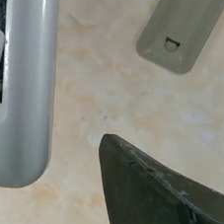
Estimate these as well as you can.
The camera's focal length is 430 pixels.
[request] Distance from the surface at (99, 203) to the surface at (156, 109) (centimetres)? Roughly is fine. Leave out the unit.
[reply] 10
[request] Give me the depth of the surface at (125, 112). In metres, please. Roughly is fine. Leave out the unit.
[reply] 0.39
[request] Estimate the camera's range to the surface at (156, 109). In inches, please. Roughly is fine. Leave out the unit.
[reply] 15
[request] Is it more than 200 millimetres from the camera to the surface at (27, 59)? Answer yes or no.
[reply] no
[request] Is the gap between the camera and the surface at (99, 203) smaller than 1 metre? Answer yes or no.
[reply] yes
